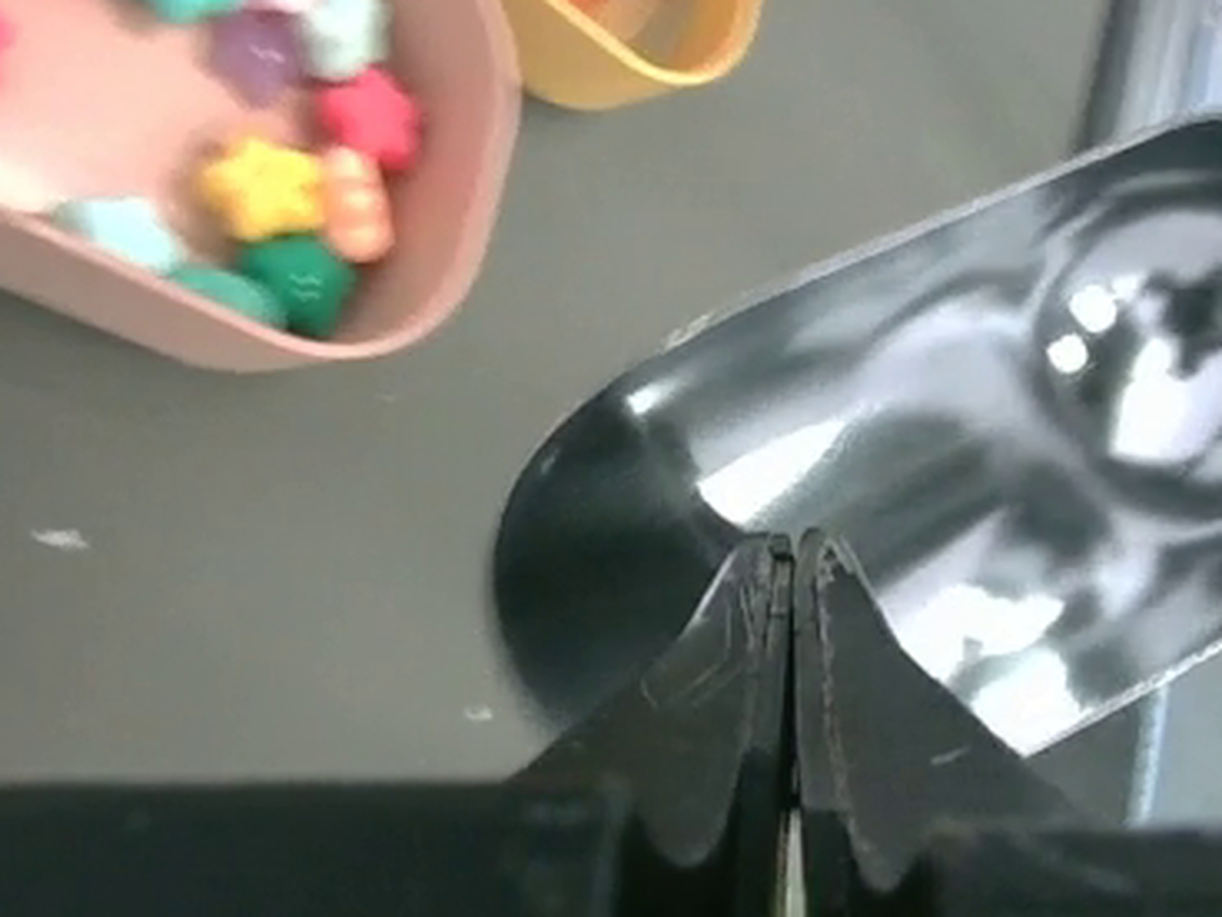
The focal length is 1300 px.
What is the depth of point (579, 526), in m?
0.142
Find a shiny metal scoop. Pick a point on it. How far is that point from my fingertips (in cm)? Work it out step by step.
Where the fingertips would meet: at (792, 565), depth ~ 14.9 cm
Shiny metal scoop: at (1104, 413), depth ~ 15.6 cm
Ahead = object depth - fingertip depth = 15.6 - 14.9 = 0.7 cm
Right of the fingertips ~ 3.7 cm
Down from the fingertips ~ -1.7 cm
Distance = sqrt(ahead**2 + right**2 + down**2) = sqrt(0.7**2 + 3.7**2 + (-1.7)**2) = 4.1 cm
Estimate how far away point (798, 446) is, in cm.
14.7
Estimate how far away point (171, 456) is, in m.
0.262
